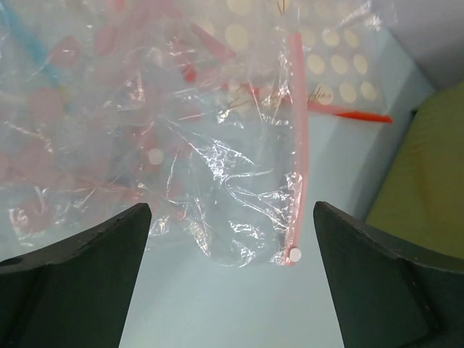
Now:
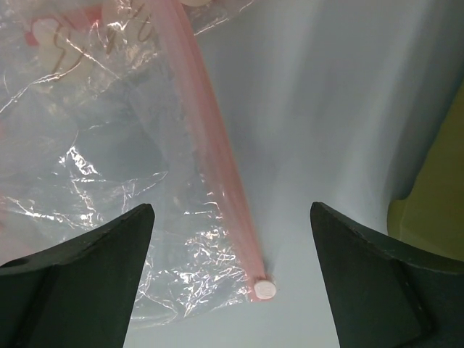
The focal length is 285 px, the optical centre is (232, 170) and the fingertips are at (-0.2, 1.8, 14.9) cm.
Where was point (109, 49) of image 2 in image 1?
[259, 106]
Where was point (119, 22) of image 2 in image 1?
[267, 99]
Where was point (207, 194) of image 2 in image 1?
[292, 184]
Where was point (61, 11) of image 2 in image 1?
[243, 82]
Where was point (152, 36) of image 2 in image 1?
[288, 108]
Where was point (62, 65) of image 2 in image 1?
[235, 102]
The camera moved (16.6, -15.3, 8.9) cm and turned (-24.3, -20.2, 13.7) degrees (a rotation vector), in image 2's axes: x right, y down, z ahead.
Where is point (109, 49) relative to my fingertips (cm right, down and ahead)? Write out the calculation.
In image 1: (259, 106)
Lens distortion: small
Without the rotation = (259, 106) rotated by (24.3, 20.2, -13.7) degrees = (349, -83)
Shift in x = 349 − 109 = 240 px
Pixels from centre = 349 − 232 = 117 px
Depth = (focal length × move right − pixels from centre × move ahead) / shift = (285 × 16.6 − 117 × 8.9) / 240 = (4731 − 1041.3) / 240 = 3689.7 / 240 = 15.4 cm
Right of the camera = (x − centre x) × depth / focal length = (109 − 232) × 15.4 / 285 = -6.6 cm
Down from the camera = (y − centre y) × depth / focal length = (49 − 170) × 15.4 / 285 = -6.5 cm
Offset = (right, down, depth) − fingertips = (-6.6, -6.5, 15.4) − (-0.2, 1.8, 14.9) = (-6.4, -8.3, 0.5) cm
Between the fingers? no
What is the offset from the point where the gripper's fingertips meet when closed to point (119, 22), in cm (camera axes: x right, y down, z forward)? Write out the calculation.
In image 1: (267, 99)
Lens distortion: small
Without the rotation = (267, 99) rotated by (24.3, 20.2, -13.7) degrees = (359, -100)
Shift in x = 359 − 119 = 240 px
Pixels from centre = 359 − 232 = 127 px
Depth = (focal length × move right − pixels from centre × move ahead) / shift = (285 × 16.6 − 127 × 8.9) / 240 = (4731 − 1130.3) / 240 = 3600.7 / 240 = 15.0 cm
Right of the camera = (x − centre x) × depth / focal length = (119 − 232) × 15.0 / 285 = -5.9 cm
Down from the camera = (y − centre y) × depth / focal length = (22 − 170) × 15.0 / 285 = -7.8 cm
Offset = (right, down, depth) − fingertips = (-5.9, -7.8, 15.0) − (-0.2, 1.8, 14.9) = (-5.7, -9.6, 0.1) cm
Between the fingers? no
